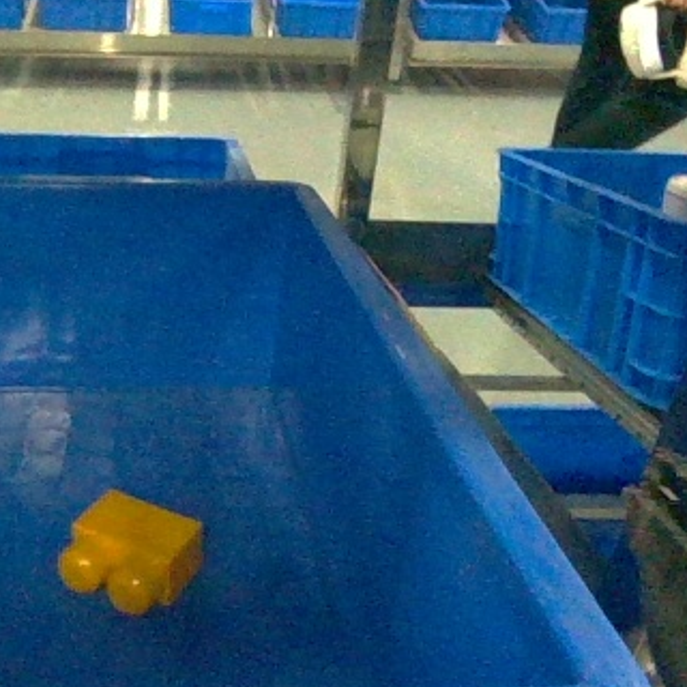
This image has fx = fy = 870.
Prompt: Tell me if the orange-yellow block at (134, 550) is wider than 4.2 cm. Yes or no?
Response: yes

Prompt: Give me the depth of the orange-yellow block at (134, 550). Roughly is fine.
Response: 46 cm

